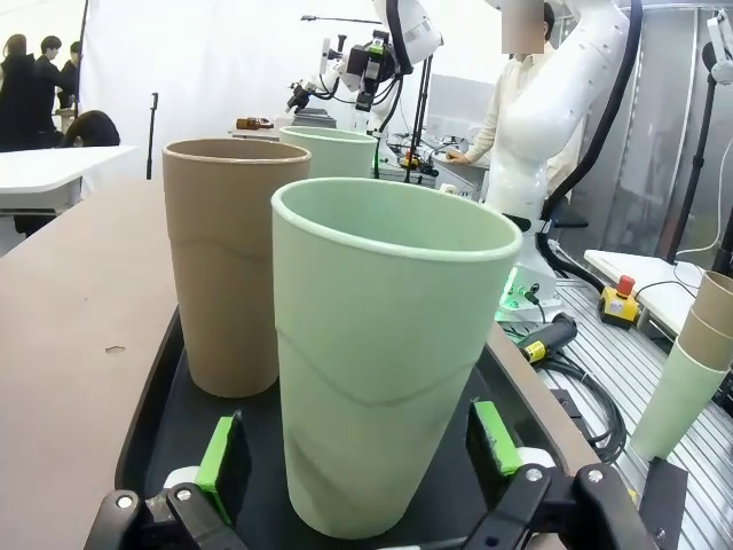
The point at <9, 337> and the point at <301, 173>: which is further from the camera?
the point at <9, 337>
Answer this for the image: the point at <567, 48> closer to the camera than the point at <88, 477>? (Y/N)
N
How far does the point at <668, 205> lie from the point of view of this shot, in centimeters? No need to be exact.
about 242 cm
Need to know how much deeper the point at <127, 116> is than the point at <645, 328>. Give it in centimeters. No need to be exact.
about 141 cm
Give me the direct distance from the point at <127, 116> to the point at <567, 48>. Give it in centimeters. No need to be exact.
about 250 cm
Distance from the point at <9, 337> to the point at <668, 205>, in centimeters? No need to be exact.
about 338 cm
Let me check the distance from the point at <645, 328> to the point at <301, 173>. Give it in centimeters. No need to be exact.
about 86 cm
